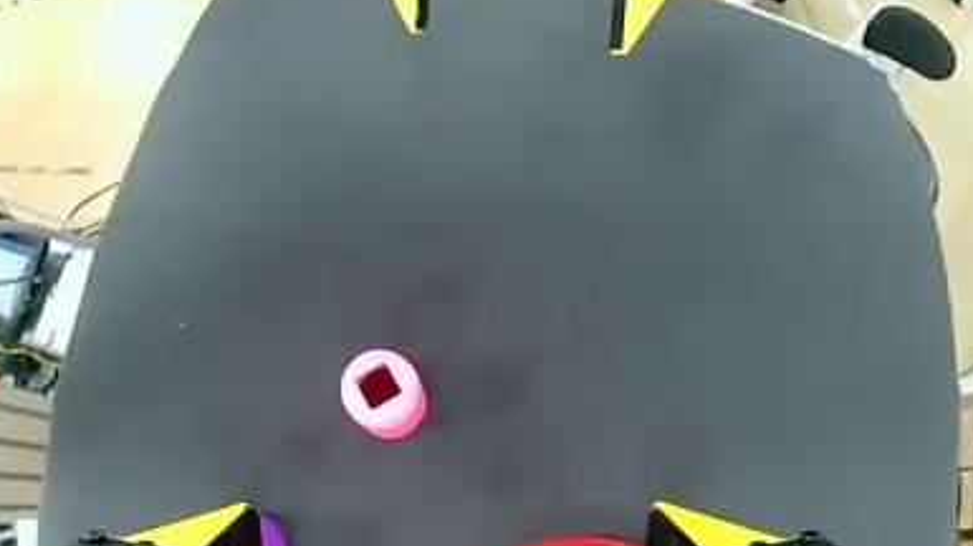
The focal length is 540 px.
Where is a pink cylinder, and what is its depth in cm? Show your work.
Location: (382, 393)
Edge pixels: (356, 422), (411, 366)
Apparent size = sqrt((411 - 356)**2 + (422 - 366)**2) = 78 px
Physical size ~ 3.6 cm
Distance from the camera = focal length * physical size / apparent size = 540 * 3.6 / 78 = 24.9 cm
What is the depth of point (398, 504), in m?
0.273
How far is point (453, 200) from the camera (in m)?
0.321
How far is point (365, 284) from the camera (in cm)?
30.5
